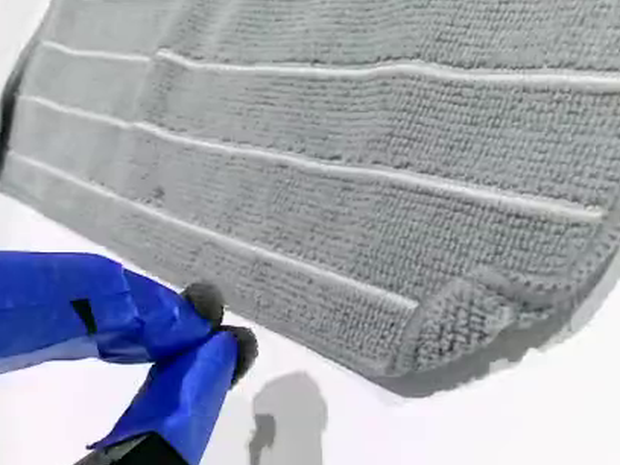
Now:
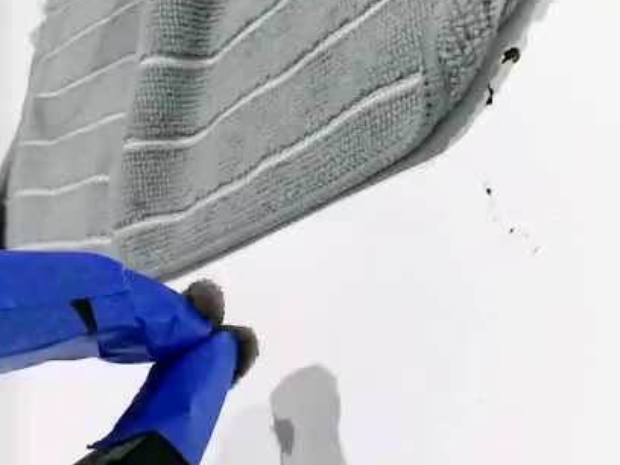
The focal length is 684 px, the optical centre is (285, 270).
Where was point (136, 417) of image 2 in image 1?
on the gripper
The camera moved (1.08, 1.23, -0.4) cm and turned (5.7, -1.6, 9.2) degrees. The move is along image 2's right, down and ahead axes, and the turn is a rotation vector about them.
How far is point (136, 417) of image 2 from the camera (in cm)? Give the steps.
Match in image 1: it moves with the camera, so can't triangulate
Depth by eye ≈ 10.7 cm
